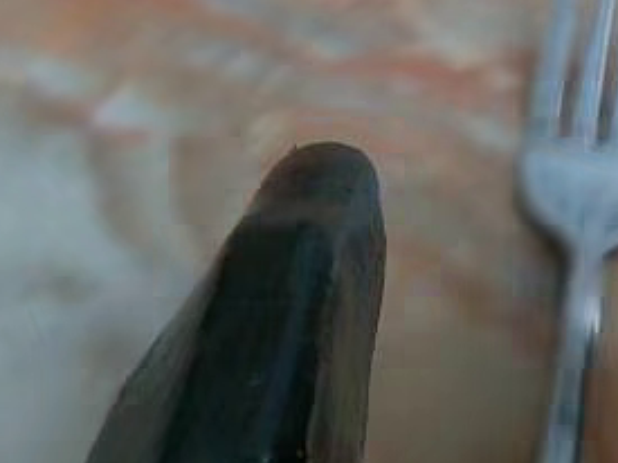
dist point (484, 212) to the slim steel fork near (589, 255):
1.7 cm.
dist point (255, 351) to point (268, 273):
0.8 cm.
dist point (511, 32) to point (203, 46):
5.4 cm.
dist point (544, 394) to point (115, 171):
7.4 cm.
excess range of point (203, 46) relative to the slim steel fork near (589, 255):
3.5 cm.
